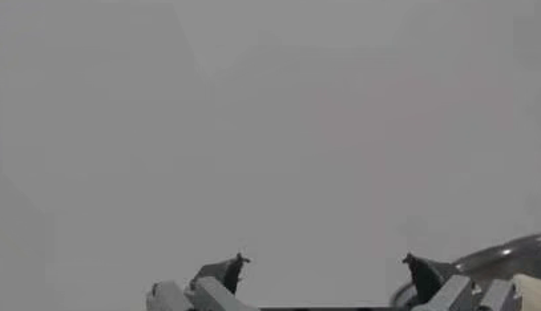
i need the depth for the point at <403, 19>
0.704 m.
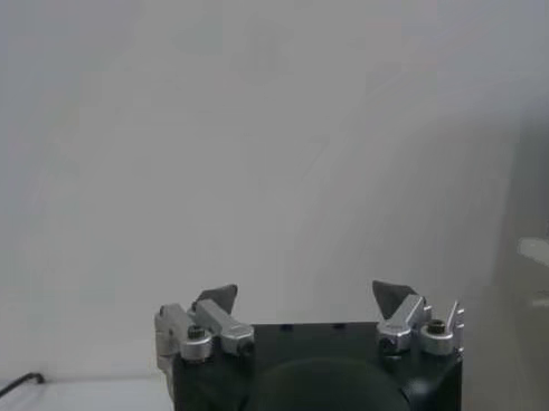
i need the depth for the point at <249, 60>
0.461 m.
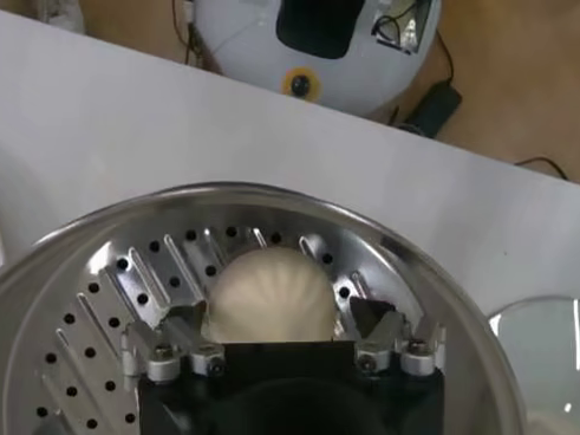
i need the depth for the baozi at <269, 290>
0.238 m.
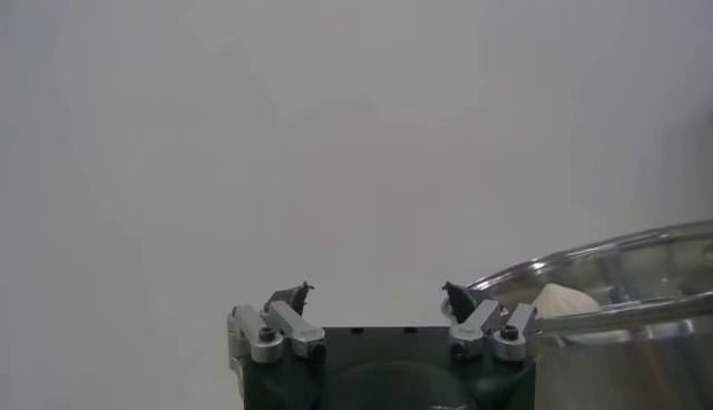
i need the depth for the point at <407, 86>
0.686 m.
